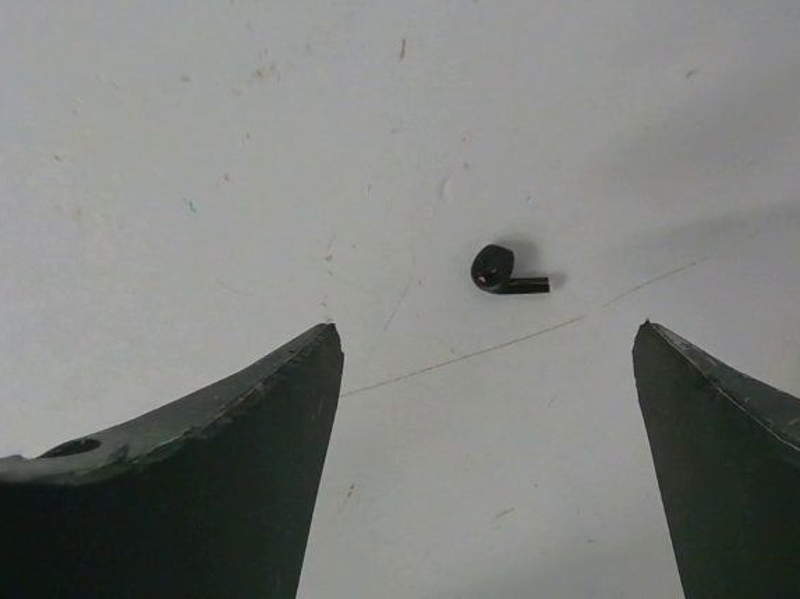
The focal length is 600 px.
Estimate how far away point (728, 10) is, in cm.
21.9
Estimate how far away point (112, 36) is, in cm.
22.6
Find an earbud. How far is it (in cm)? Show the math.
Position in the image: (494, 263)
Edges: (472, 262), (549, 287)
Size in the image = sqrt((549 - 472)^2 + (287 - 262)^2) = 81 px
Real size ≈ 3.1 cm
Depth = focal length * real size / size in the image = 600 * 3.1 / 81 = 23.0 cm
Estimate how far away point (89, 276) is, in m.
0.238
